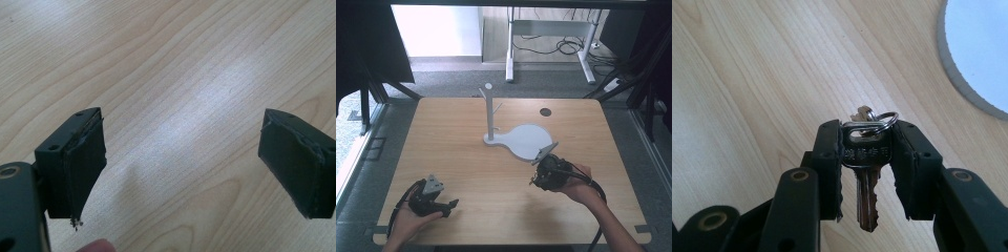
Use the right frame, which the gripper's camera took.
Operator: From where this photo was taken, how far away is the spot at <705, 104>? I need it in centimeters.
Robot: The camera is 20.1 centimeters from the spot at <705, 104>.
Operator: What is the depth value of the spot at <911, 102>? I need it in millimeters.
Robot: It's roughly 209 millimeters from the lens.
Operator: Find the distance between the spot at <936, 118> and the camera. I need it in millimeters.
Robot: About 208 millimeters.
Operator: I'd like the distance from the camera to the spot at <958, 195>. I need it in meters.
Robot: About 0.060 meters from the camera.
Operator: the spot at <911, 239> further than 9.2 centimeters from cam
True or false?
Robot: true
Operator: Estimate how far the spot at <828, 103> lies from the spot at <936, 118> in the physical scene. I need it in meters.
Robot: Estimated: 0.100 meters.
